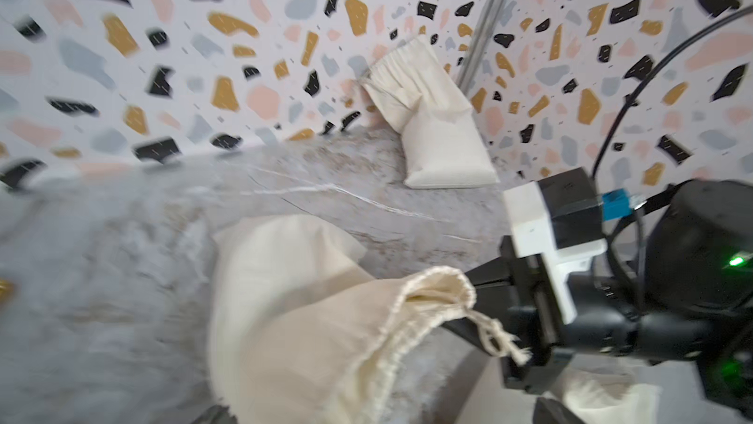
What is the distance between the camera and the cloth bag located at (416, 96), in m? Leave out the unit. 0.607
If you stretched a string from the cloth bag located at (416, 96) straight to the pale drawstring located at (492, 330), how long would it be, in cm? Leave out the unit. 50.5
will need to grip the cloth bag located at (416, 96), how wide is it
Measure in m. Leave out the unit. 0.141
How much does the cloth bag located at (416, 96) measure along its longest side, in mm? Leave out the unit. 275
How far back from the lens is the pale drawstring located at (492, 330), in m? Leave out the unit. 0.210
